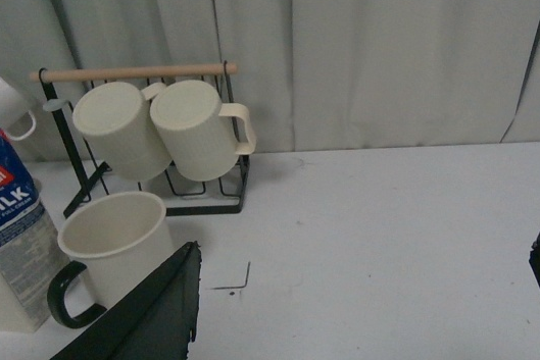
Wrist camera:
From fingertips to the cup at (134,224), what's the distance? Distance is 38.8 cm.
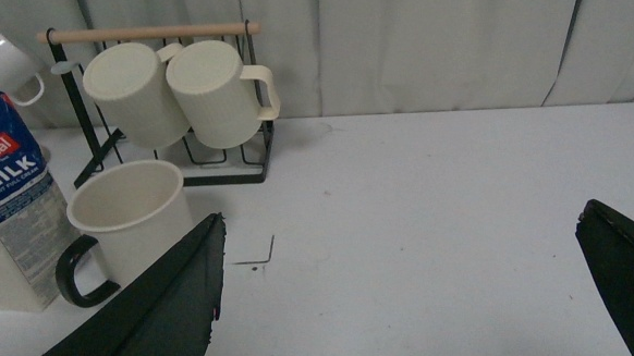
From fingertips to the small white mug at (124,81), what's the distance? Distance is 40.0 cm.
